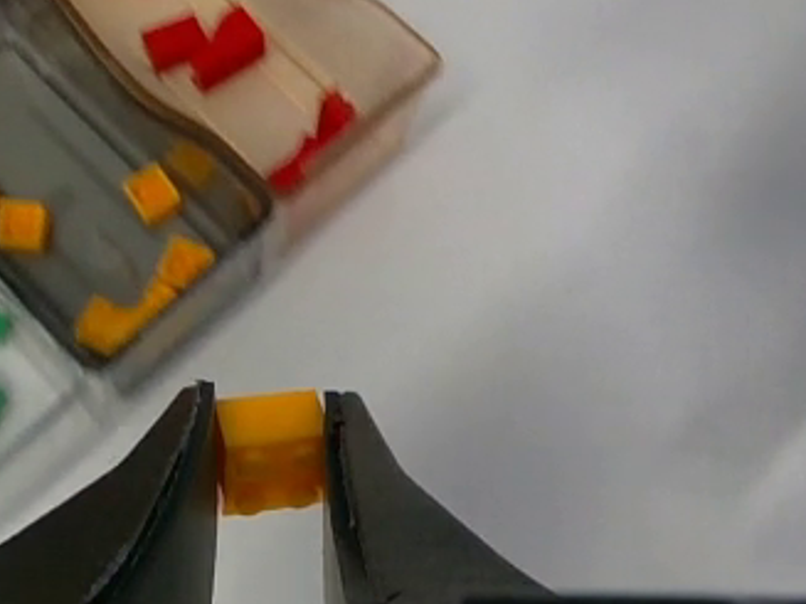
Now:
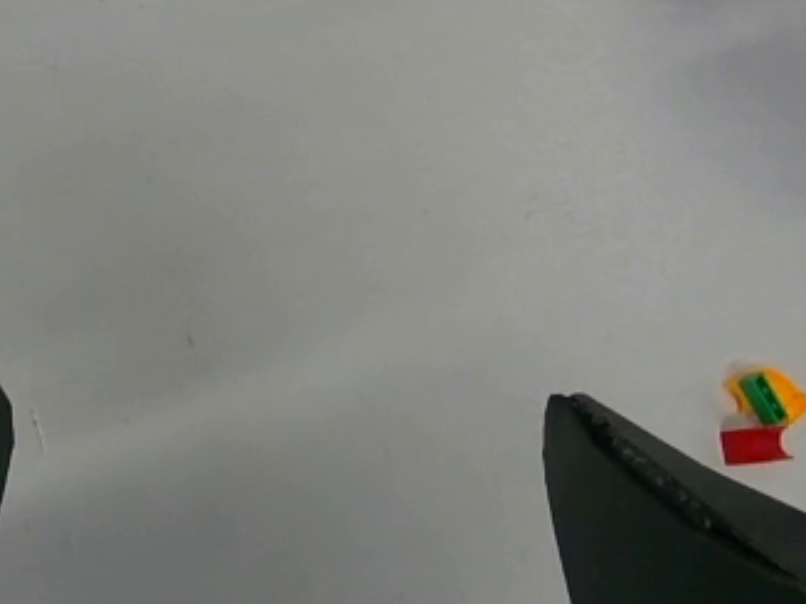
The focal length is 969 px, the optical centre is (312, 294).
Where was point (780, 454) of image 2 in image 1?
out of view
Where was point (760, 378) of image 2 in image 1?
out of view
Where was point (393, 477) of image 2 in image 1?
out of view
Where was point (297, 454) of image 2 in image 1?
out of view
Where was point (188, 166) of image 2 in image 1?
out of view
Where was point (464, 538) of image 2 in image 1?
out of view
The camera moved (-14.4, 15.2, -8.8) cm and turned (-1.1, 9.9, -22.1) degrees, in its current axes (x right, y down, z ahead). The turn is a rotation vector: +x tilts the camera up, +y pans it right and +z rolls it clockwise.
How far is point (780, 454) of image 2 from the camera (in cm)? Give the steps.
In image 1: out of view, so can't triangulate
Depth by eye ≈ 43.6 cm
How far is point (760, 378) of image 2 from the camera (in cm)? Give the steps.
In image 1: out of view, so can't triangulate
Depth by eye ≈ 43.8 cm
